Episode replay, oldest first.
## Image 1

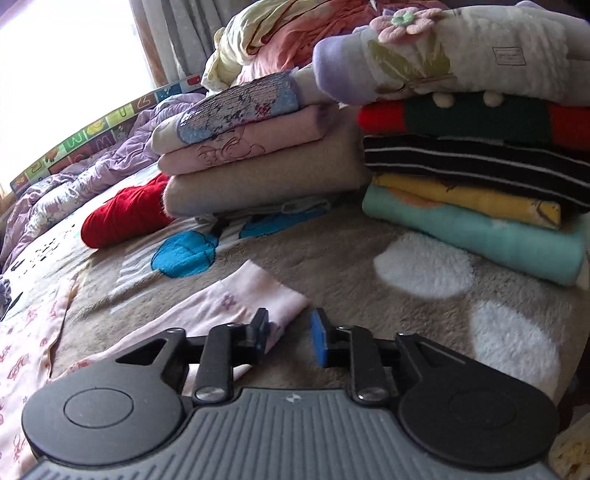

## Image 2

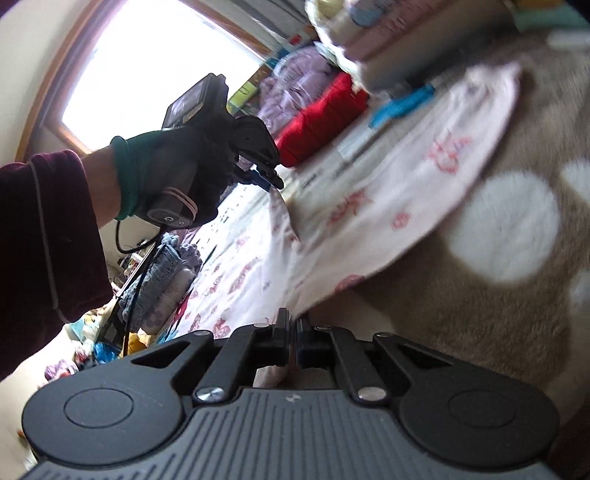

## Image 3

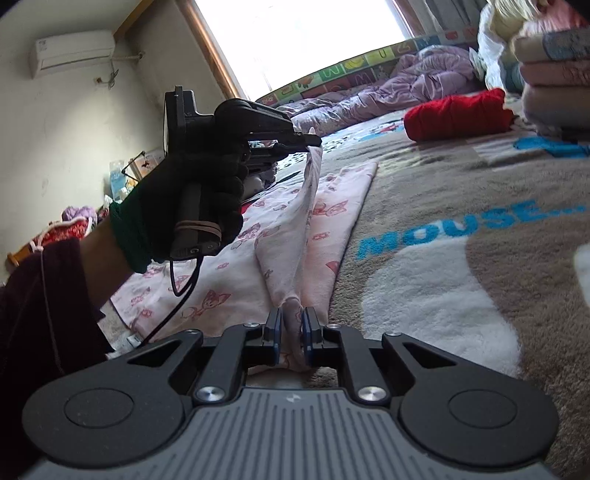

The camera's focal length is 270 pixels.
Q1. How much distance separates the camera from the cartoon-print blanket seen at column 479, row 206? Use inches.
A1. 6.9

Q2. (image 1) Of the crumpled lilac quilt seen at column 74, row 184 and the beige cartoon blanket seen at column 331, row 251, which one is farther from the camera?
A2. crumpled lilac quilt

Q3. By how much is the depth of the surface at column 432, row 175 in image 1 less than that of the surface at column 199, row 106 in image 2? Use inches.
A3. 2.5

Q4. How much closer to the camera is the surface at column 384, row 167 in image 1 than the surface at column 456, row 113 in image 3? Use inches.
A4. 5.5

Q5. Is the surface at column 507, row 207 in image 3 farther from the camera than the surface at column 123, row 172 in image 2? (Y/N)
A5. N.

